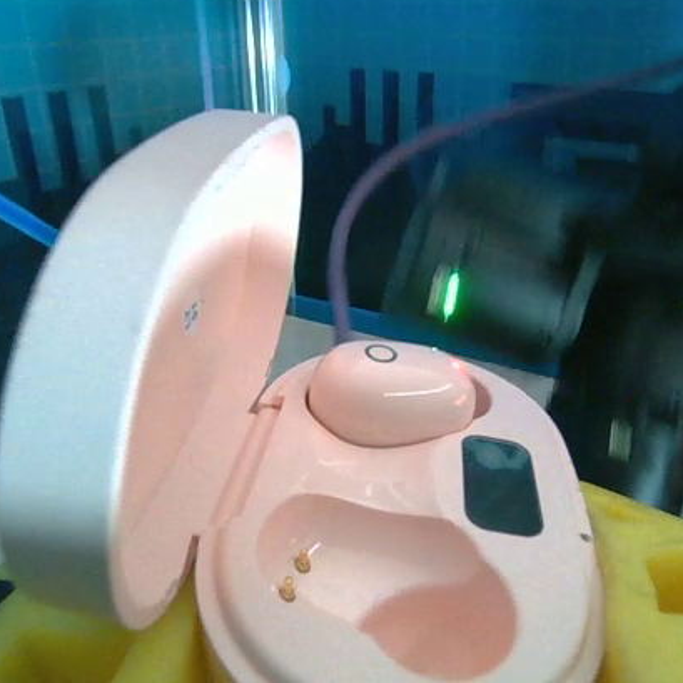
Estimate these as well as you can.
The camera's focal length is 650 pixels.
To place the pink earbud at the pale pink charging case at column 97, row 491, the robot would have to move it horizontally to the left in the image.
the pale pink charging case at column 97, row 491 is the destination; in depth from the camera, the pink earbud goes closer
